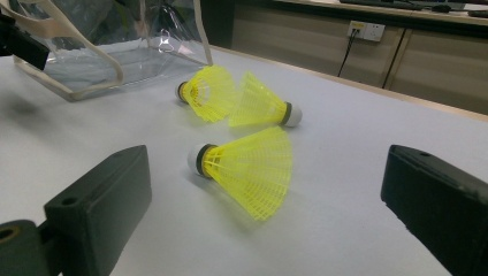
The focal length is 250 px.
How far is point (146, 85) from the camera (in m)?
0.374
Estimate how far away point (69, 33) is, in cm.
25.9
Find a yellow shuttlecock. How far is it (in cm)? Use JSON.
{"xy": [261, 108], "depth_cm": 27.6}
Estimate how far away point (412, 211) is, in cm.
7.9
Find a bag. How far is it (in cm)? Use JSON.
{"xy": [96, 33], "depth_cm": 37.3}
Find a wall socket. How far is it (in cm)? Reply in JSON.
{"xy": [372, 30], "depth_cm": 130.6}
